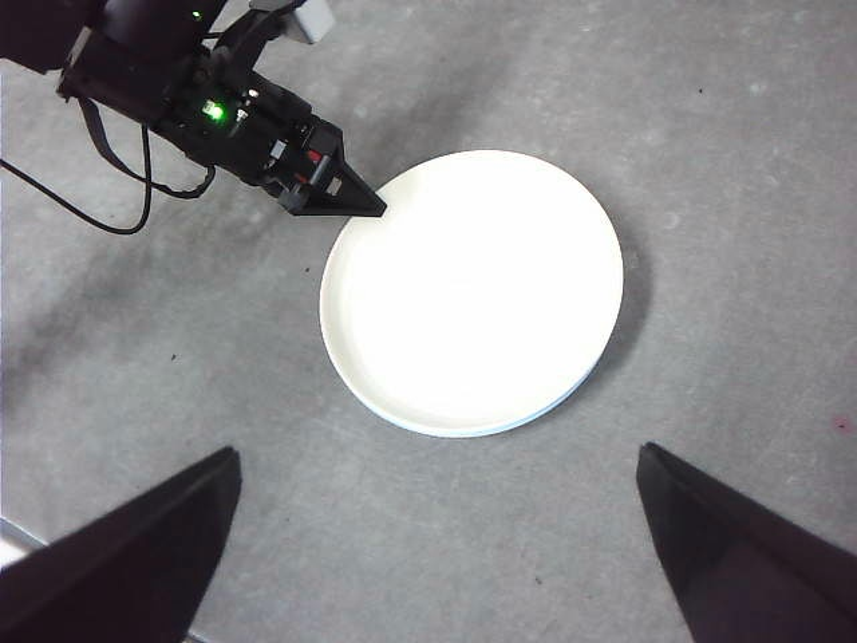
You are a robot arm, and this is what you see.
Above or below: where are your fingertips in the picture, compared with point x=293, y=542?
The fingertips appear above point x=293, y=542 in the picture.
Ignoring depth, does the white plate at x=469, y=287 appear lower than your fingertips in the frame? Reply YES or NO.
NO.
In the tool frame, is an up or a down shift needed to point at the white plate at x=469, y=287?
The gripper should go down.
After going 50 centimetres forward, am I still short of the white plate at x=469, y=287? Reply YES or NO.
NO
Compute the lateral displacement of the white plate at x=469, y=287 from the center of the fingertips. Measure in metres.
Approximately 0.022 metres right.
